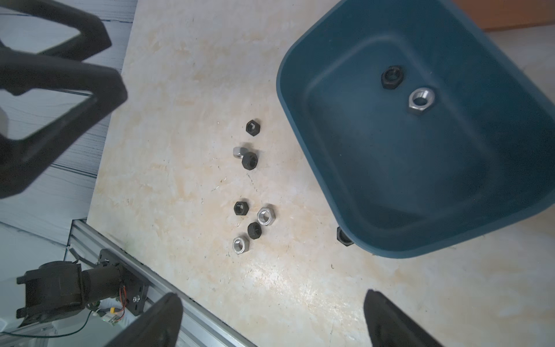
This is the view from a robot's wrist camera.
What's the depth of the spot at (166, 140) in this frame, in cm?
43 cm
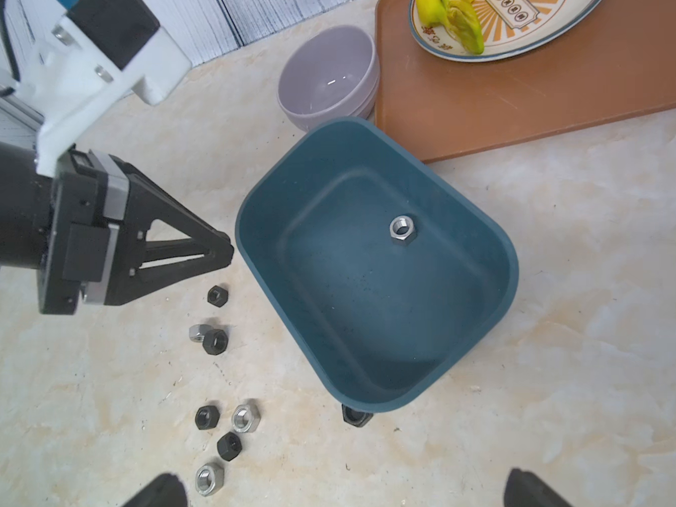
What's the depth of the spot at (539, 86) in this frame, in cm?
33 cm
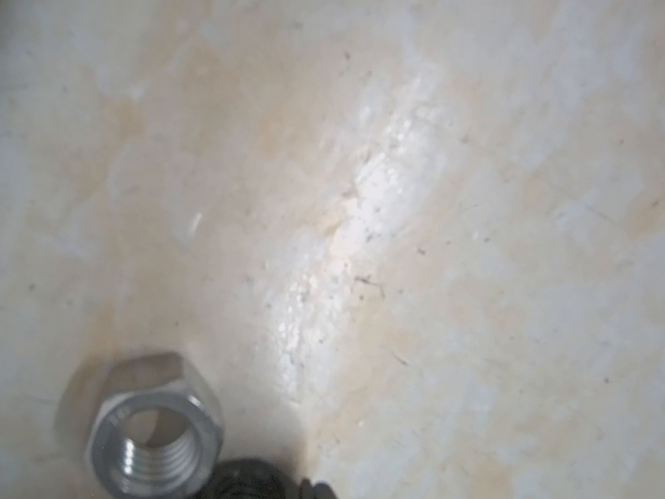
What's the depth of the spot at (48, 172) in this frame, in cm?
6 cm
